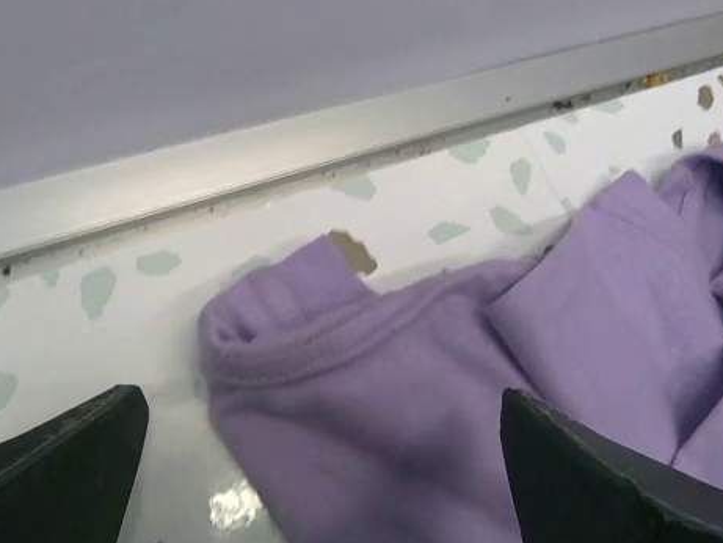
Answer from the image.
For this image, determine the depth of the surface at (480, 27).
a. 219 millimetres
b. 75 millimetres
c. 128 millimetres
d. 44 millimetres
a
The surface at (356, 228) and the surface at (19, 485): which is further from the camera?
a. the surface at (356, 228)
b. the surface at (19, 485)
a
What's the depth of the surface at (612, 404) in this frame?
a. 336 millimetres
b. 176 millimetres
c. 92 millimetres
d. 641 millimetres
b
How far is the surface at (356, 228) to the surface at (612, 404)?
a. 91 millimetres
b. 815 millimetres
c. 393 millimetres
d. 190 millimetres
a
